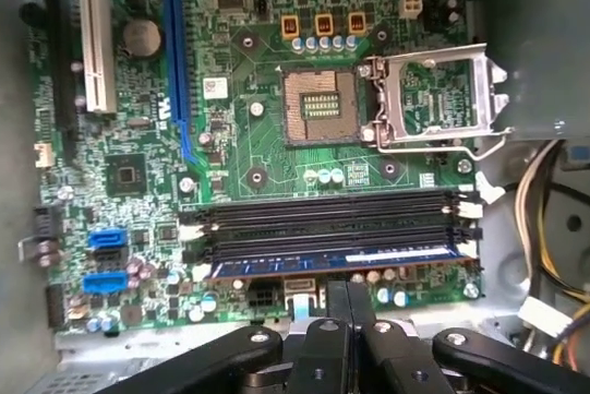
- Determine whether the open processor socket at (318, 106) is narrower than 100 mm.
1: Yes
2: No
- 1
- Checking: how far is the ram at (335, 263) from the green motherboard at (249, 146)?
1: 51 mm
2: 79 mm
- 2
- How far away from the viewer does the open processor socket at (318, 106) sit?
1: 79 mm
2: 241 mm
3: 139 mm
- 2
